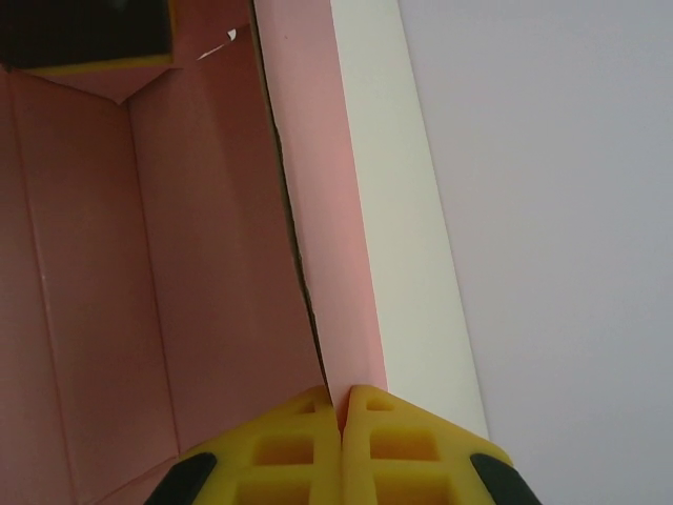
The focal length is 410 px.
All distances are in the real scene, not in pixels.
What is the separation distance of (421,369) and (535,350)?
18.5 centimetres

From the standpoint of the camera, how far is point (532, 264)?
1.495ft

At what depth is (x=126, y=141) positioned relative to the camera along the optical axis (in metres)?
0.158

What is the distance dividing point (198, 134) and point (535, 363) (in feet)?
1.577

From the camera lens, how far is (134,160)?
15.9cm

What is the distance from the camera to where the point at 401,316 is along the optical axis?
0.361 meters

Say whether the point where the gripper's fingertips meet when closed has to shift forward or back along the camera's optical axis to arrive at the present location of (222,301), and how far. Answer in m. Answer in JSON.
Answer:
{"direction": "forward", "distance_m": 0.049}

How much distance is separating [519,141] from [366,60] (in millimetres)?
185

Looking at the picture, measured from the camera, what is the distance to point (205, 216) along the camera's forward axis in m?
0.143

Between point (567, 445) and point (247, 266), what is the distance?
0.529m

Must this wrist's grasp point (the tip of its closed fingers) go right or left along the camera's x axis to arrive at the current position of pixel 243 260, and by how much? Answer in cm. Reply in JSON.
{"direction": "left", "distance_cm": 3.3}

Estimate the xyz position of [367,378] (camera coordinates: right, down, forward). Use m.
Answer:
(0.006, 0.028, 0.090)

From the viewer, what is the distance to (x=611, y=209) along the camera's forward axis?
40.1 centimetres

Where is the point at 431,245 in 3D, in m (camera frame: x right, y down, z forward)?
(0.100, -0.007, 0.443)

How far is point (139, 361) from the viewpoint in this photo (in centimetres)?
15.2

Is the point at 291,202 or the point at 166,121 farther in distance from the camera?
the point at 166,121

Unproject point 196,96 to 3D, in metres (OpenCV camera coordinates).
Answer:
(-0.048, -0.052, 0.137)

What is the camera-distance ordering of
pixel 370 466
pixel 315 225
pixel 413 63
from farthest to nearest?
pixel 413 63, pixel 315 225, pixel 370 466

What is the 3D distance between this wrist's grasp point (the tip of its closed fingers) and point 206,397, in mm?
78

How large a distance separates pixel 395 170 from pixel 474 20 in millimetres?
181

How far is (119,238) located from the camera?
15.1 cm

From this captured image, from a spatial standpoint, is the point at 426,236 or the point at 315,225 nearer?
the point at 315,225

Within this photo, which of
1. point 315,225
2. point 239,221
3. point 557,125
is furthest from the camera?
point 557,125

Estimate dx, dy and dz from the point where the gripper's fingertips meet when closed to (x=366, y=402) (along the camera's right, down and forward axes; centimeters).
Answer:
(0.5, -0.6, -1.2)

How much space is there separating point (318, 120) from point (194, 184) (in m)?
0.074

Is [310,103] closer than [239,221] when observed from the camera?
Yes

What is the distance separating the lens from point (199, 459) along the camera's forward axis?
6.2 centimetres
